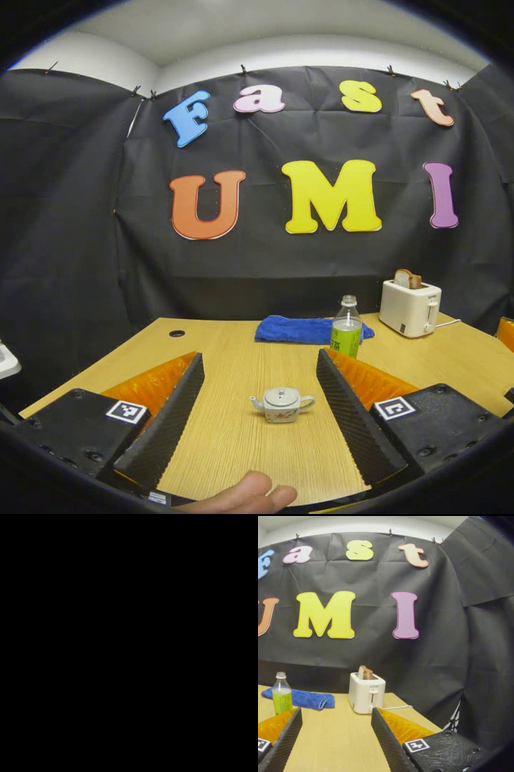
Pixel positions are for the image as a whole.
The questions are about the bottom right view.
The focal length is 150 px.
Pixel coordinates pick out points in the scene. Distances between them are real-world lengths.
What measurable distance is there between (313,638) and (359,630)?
0.276 m

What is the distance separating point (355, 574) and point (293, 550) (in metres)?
0.698

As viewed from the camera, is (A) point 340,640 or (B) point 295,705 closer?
(B) point 295,705

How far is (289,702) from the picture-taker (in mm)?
329

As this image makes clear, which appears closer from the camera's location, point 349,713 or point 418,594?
point 349,713

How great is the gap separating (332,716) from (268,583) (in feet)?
3.832

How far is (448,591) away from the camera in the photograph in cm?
86.6

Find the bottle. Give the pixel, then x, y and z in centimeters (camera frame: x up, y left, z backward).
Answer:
(281, 699), at (-19.1, 29.1, -31.0)

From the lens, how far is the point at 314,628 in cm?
76.2

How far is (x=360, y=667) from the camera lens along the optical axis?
2.293 ft

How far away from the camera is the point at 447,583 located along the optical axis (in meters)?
0.873

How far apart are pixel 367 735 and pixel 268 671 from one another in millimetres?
768

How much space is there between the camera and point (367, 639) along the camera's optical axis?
0.793m

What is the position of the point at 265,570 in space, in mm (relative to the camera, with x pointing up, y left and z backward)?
(777, 962, -761)

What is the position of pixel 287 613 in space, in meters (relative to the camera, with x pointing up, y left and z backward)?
(0.240, 0.616, -0.747)

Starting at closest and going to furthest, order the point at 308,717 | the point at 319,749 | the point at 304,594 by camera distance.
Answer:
the point at 319,749 < the point at 308,717 < the point at 304,594

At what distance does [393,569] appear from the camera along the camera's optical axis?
878mm

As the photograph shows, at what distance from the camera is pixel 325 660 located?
2.468 ft
